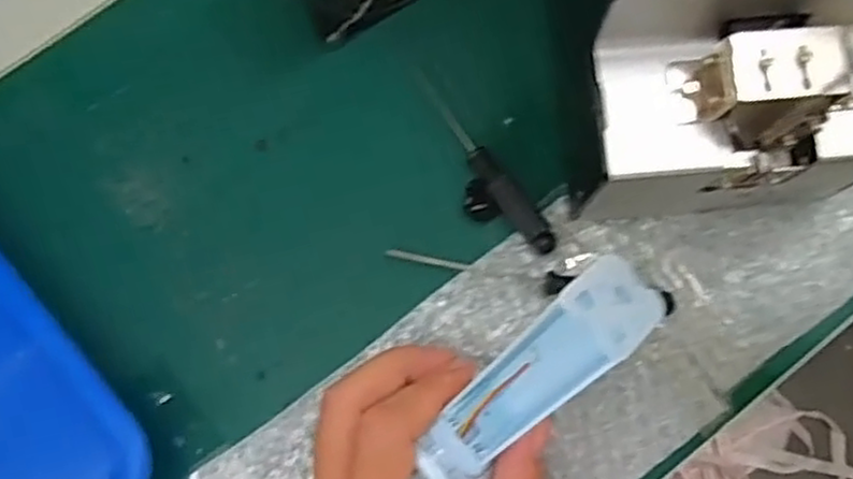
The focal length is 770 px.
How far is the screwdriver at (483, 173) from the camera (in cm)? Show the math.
Opposite edges: (416, 76), (557, 247)
Actual size across the line of sight ≈ 10.6 cm
Apparent size = √((557 - 416)² + (247 - 76)²) = 222 px
Depth = focal length · actual size / apparent size = 770 · 10.6 / 222 = 36.8 cm
